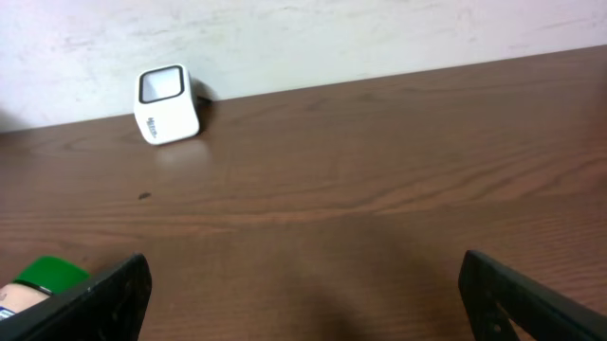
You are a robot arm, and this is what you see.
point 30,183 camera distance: 46.0 centimetres
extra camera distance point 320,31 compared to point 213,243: 21.9 centimetres
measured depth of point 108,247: 32.5 centimetres
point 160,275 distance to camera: 28.5 centimetres
